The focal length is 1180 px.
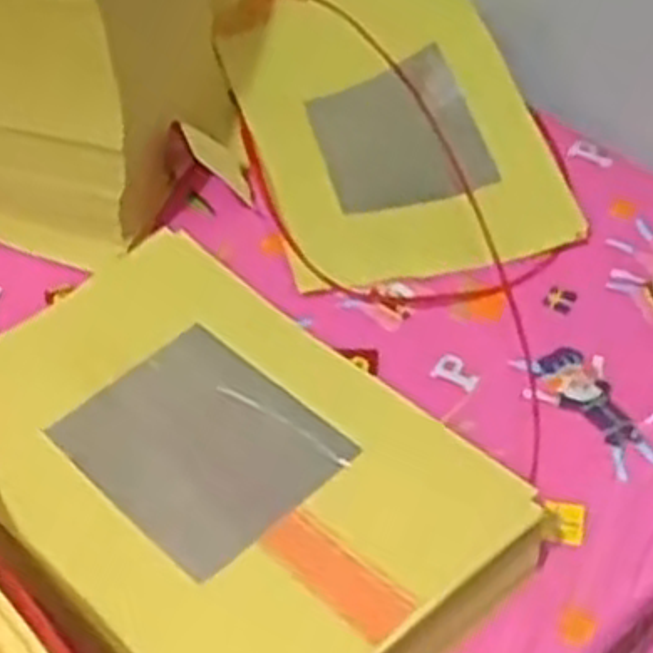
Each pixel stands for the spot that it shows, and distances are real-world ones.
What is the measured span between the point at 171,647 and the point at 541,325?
26.1 centimetres

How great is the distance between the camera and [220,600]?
1.477ft

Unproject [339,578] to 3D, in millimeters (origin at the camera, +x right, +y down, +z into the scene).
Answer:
(4, 97, 457)

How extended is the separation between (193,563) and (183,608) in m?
0.022

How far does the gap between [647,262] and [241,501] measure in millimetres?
265

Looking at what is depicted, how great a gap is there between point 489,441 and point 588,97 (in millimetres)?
291

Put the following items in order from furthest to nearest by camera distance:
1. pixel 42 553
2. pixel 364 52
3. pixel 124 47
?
pixel 364 52
pixel 124 47
pixel 42 553

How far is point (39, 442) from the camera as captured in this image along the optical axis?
1.636 feet

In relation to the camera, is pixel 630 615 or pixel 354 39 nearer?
pixel 630 615

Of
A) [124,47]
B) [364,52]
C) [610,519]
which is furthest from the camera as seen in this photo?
[364,52]

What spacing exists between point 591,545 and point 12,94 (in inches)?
13.77

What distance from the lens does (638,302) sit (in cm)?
61.1

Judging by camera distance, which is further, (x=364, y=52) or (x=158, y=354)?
(x=364, y=52)

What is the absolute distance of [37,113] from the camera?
587mm

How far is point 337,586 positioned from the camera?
45.6 cm

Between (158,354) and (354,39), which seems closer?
(158,354)

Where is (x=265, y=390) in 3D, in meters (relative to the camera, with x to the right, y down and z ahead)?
(-0.027, 0.029, 0.522)

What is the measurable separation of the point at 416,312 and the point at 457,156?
0.121 metres

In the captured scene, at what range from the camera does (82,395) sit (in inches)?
20.23

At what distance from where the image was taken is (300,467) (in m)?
0.497

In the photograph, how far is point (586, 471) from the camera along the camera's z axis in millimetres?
539

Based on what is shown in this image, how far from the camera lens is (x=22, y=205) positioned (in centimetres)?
63.3

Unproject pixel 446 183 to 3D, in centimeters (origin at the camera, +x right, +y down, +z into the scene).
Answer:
(6.9, -8.3, 69.1)
